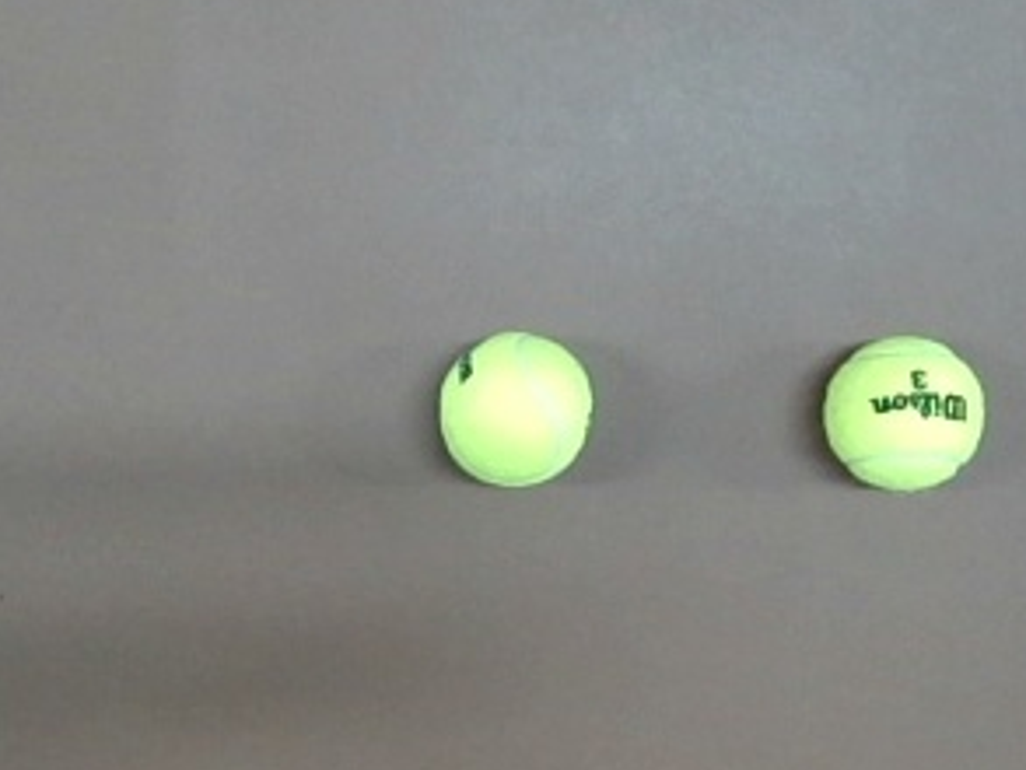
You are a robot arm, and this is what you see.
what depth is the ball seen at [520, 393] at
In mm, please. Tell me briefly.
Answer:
The ball seen at [520, 393] lies at roughly 571 mm from the camera.
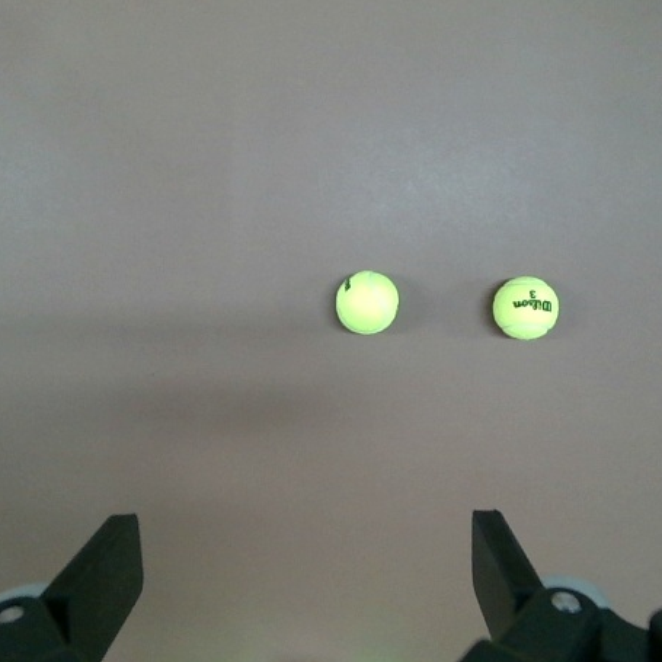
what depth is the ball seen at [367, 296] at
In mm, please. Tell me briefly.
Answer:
The ball seen at [367, 296] lies at roughly 580 mm from the camera.
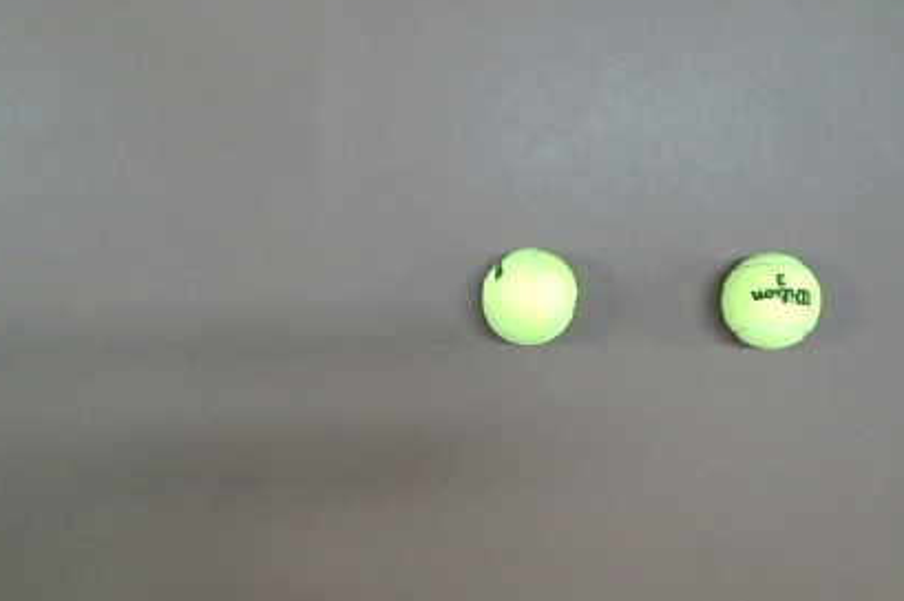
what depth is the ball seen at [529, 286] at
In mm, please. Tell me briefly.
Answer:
The ball seen at [529, 286] lies at roughly 579 mm from the camera.
